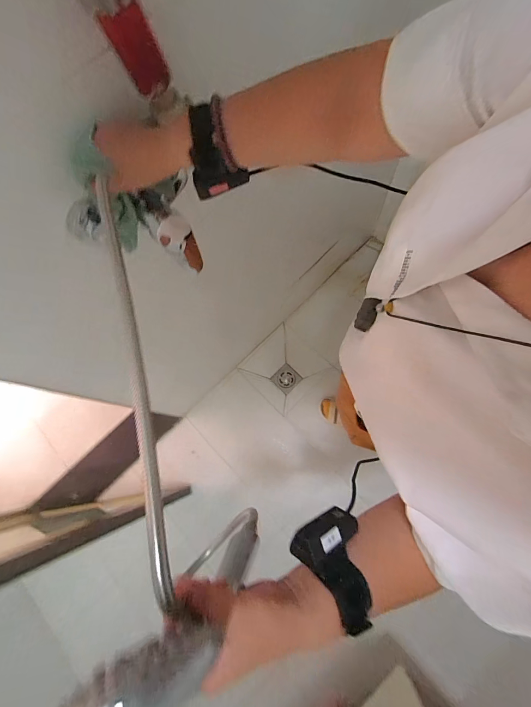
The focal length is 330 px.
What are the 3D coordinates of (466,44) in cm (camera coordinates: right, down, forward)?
(14.4, -22.2, 23.6)

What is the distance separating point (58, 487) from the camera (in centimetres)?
136.3

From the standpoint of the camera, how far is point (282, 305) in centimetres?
159.2

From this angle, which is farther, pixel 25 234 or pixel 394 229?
pixel 25 234

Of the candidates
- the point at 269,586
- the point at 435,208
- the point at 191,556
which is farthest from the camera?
the point at 191,556

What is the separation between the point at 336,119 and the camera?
1.151ft

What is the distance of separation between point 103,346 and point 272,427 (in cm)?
101.4

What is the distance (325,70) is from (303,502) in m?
1.443

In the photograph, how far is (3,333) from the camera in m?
0.497

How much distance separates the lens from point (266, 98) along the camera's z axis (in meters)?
0.345

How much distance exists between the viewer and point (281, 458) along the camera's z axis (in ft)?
4.894

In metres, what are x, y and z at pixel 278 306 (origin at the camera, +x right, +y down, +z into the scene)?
(0.062, -0.225, 1.584)

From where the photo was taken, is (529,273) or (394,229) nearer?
(529,273)

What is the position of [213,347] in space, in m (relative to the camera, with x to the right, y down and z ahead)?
(-0.233, -0.028, 1.488)

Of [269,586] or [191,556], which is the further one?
[191,556]

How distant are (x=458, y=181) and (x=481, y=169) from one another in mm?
18

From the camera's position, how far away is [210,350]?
1.486 m

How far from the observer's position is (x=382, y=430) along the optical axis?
33.9 cm

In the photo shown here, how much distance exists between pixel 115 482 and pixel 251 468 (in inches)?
22.44

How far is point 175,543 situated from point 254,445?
48.8 cm

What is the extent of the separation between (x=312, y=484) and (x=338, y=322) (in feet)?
2.534

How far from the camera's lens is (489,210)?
0.228 meters

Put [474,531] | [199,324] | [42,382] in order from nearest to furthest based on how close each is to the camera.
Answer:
[474,531], [42,382], [199,324]
